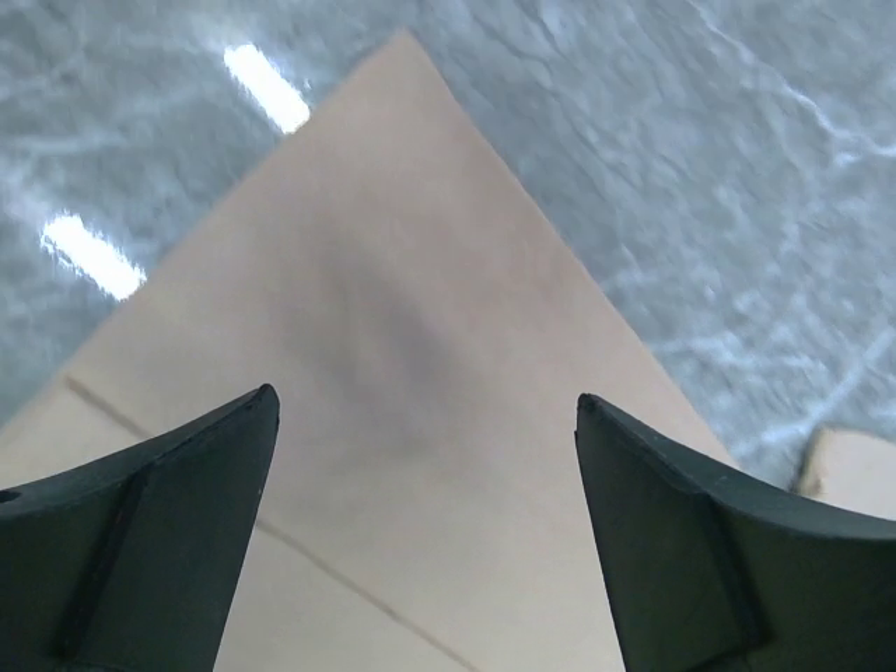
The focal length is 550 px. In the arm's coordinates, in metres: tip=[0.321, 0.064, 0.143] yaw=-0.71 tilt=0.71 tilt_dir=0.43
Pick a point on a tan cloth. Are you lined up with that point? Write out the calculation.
Tan cloth: at (381, 276)
Spot straight below the gripper: (346, 315)
Offset right in the image ≈ 0.018 m
Offset up in the image ≈ 0.018 m
Image right, in the arm's axes = (cos(yaw), sin(yaw)) = (cos(-0.71), sin(-0.71)) = (0.758, -0.652)
Image up, in the arm's axes = (-sin(yaw), cos(yaw)) = (0.652, 0.758)
Move = offset right · image right + offset up · image up = 0.018 · (0.758, -0.652) + 0.018 · (0.652, 0.758) = (0.025, 0.002) m
Goal = tip + move = (0.321, 0.064) + (0.025, 0.002) = (0.346, 0.066) m
Length of the move = √(0.025² + 0.002²) = 0.025 m
Lined up (within 0.02 m)? 0.025 ≥ 0.02, so no
